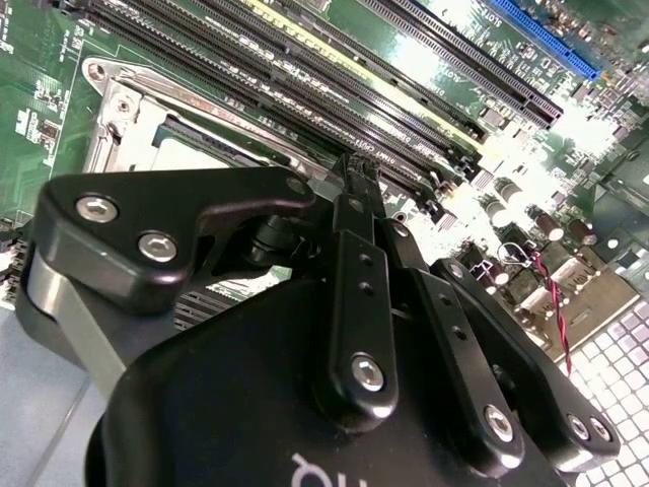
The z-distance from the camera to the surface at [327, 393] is 64 millimetres.
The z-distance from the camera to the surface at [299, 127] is 148 millimetres.
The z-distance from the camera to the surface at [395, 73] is 140 millimetres.
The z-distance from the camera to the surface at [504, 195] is 164 millimetres.
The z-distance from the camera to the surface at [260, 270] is 115 millimetres.
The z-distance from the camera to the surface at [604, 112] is 150 millimetres.
